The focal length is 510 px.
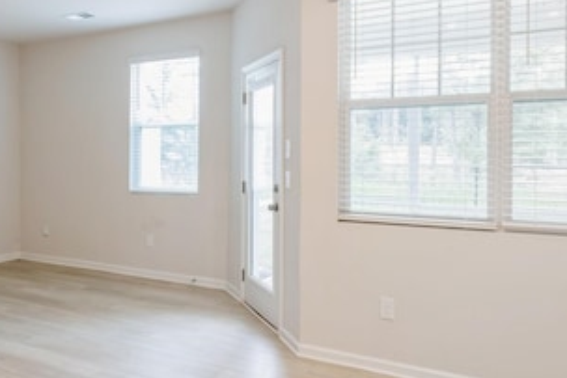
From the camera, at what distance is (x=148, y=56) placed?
5222mm

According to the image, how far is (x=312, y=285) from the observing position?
342cm

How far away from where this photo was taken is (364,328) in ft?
10.8

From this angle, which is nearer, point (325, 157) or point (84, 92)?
point (325, 157)

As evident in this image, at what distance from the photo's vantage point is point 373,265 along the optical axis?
325 cm

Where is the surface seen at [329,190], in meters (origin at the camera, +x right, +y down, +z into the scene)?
(0.26, 0.00, 3.32)

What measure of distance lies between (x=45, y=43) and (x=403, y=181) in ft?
15.4

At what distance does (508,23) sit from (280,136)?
1577mm

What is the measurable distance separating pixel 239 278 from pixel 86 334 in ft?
5.00

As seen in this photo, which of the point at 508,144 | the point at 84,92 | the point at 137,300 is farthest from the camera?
the point at 84,92

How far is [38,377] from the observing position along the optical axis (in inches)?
117

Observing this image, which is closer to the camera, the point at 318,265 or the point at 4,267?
the point at 318,265

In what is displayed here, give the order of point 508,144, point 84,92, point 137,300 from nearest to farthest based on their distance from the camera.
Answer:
1. point 508,144
2. point 137,300
3. point 84,92

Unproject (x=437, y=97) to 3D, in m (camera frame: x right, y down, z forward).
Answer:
(0.86, -0.53, 3.06)

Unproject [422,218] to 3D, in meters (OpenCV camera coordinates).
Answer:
(0.78, 0.16, 3.15)

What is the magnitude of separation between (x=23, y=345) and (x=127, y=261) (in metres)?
2.11

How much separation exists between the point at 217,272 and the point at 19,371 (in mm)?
2318

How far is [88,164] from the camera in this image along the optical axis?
221 inches

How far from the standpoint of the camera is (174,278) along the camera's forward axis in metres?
5.27

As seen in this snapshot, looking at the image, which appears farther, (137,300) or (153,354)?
(137,300)

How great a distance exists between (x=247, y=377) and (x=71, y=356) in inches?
45.8

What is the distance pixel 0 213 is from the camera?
585 centimetres

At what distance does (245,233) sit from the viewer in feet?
15.1
